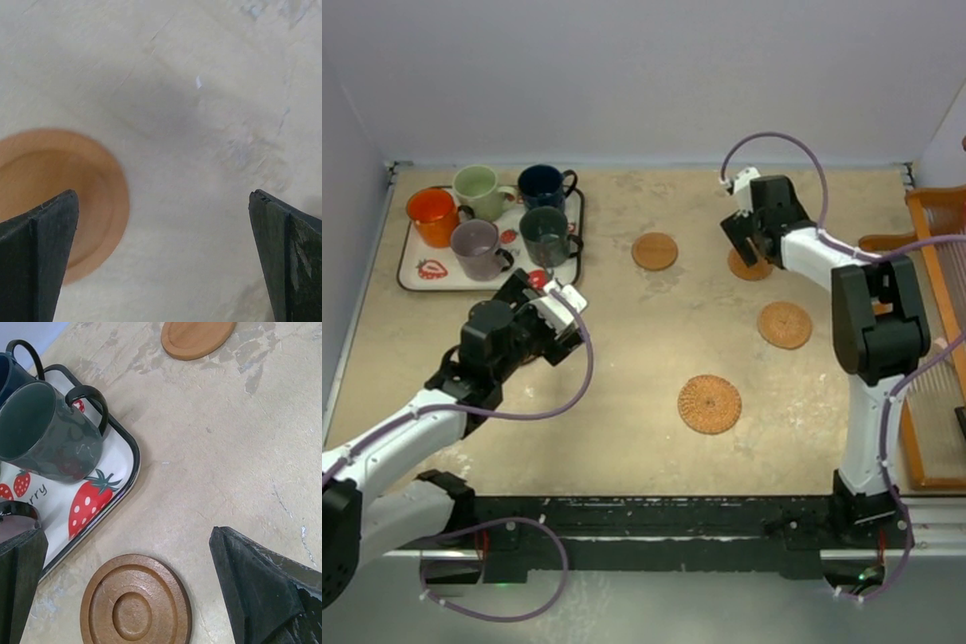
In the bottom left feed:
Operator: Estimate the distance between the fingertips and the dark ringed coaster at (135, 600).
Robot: 140mm
